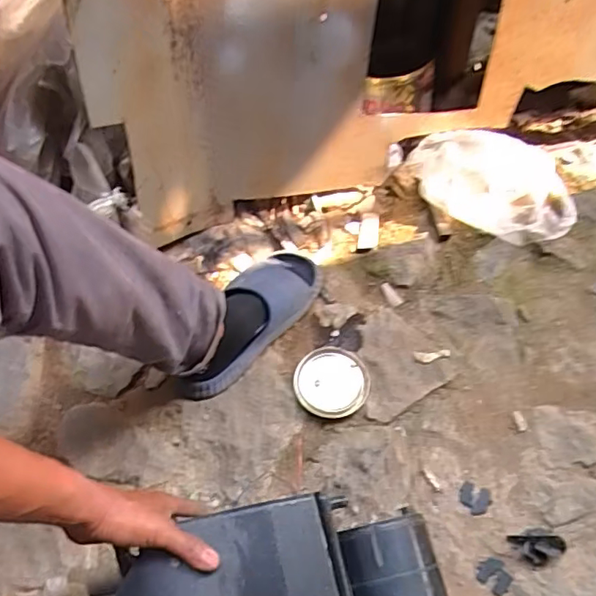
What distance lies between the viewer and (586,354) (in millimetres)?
816

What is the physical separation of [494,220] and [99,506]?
29.42 inches

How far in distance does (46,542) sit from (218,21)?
28.24 inches

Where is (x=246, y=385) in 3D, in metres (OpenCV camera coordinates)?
(-0.075, 0.127, 0.781)

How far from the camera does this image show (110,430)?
75.3 cm

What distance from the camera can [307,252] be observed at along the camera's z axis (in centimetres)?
92.4

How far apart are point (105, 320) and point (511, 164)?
2.325 feet

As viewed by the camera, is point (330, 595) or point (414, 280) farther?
point (414, 280)

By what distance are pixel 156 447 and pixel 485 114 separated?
30.82 inches

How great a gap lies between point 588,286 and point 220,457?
632 mm

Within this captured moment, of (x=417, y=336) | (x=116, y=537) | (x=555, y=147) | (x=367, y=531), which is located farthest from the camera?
(x=555, y=147)

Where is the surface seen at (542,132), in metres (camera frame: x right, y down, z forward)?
(0.481, -0.326, 1.088)

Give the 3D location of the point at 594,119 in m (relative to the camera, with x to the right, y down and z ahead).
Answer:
(0.576, -0.346, 1.076)

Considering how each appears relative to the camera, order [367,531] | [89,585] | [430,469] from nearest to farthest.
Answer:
1. [367,531]
2. [89,585]
3. [430,469]

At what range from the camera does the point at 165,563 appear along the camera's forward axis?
503 mm

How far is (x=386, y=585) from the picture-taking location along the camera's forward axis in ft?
1.716

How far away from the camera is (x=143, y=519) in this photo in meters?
0.490

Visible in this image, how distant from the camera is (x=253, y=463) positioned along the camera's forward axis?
28.25 inches

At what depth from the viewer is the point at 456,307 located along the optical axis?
0.850 m

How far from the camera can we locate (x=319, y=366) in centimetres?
78.9

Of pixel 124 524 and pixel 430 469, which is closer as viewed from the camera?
pixel 124 524

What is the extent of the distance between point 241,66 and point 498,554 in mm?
753

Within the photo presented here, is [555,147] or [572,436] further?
[555,147]
